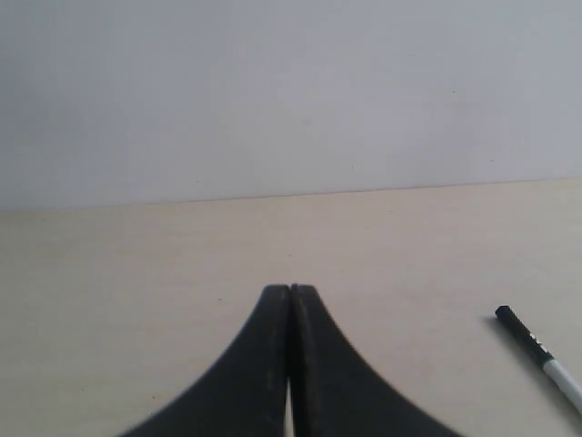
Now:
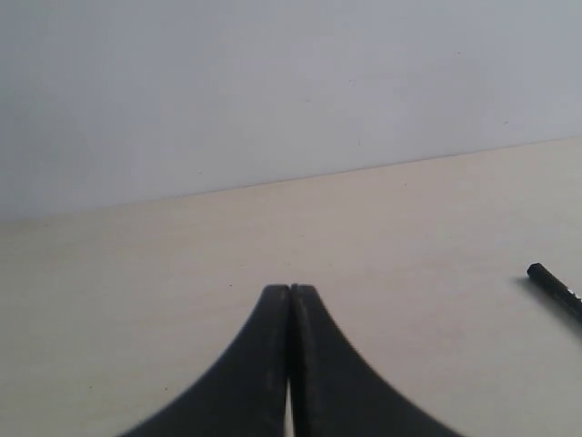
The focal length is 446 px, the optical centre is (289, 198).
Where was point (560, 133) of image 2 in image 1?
[541, 175]
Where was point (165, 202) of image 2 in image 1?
[160, 208]
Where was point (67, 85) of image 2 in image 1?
[78, 89]
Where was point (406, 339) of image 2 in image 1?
[379, 368]
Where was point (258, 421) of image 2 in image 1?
on the gripper
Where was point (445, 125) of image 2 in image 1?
[434, 158]
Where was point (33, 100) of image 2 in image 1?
[42, 100]
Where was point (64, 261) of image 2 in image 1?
[59, 260]
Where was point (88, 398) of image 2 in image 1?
[80, 400]
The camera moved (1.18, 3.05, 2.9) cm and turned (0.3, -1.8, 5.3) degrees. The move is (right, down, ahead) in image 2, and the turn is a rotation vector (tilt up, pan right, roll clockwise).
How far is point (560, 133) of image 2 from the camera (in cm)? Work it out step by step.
Match in image 1: (541, 175)
Lens distortion: small
With the camera's turn undone = (541, 175) rotated by (-0.3, 1.8, -5.3) degrees = (557, 153)
Parallax in y = 153 - 133 = 20 px
Pixels from centre = 153 - 198 = -45 px
Depth = (focal length * move down - pixels from centre * move ahead) / parallax = (446 * 3.05 - (-45) * 2.9) / 20 = (1360.3 - (-130.5)) / 20 = 1490.8 / 20 = 74.5 cm
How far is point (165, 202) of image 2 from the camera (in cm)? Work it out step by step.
Match in image 1: (160, 208)
Lens distortion: small
With the camera's turn undone = (160, 208) rotated by (-0.3, 1.8, -5.3) degrees = (177, 221)
Parallax in y = 221 - 202 = 19 px
Pixels from centre = 221 - 198 = 23 px
Depth = (focal length * move down - pixels from centre * move ahead) / parallax = (446 * 3.05 - 23 * 2.9) / 19 = (1360.3 - 66.7) / 19 = 1293.6 / 19 = 68.1 cm
